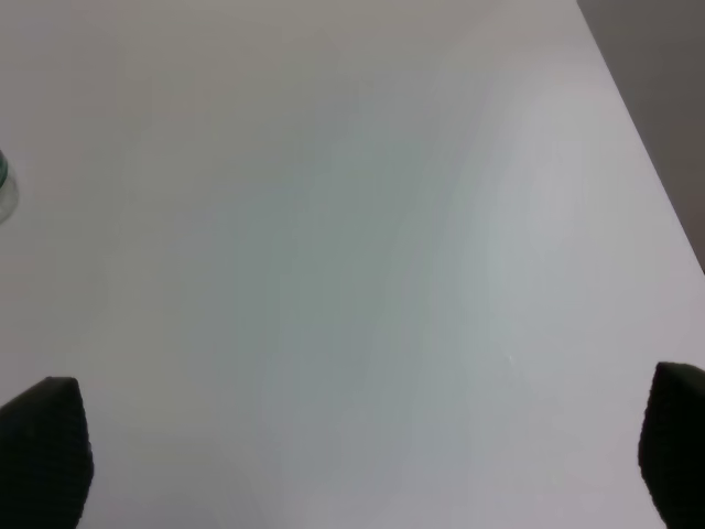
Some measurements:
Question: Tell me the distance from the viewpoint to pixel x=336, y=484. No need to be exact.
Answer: 34 cm

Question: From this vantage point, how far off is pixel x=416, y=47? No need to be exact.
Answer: 58 cm

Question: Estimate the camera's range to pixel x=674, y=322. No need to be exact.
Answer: 42 cm

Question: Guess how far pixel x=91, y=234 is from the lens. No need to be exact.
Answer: 42 cm

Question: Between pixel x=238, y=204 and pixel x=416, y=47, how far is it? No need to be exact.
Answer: 23 cm

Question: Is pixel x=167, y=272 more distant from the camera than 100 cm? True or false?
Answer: false

